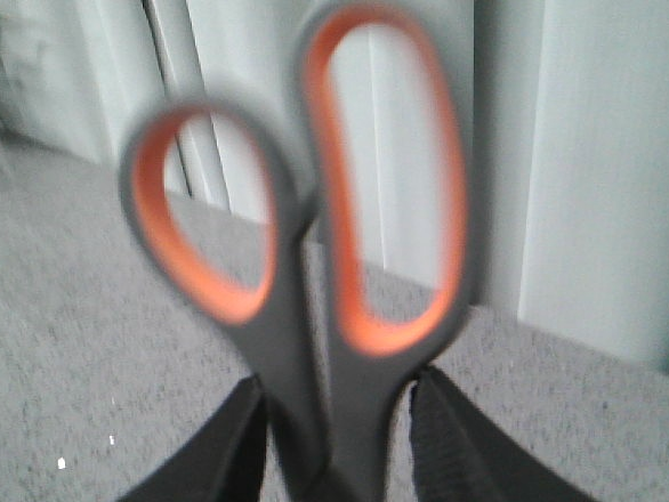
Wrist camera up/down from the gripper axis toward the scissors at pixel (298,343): Up
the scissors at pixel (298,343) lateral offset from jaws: 0.9 cm to the left
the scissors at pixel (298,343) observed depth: 10.7 cm
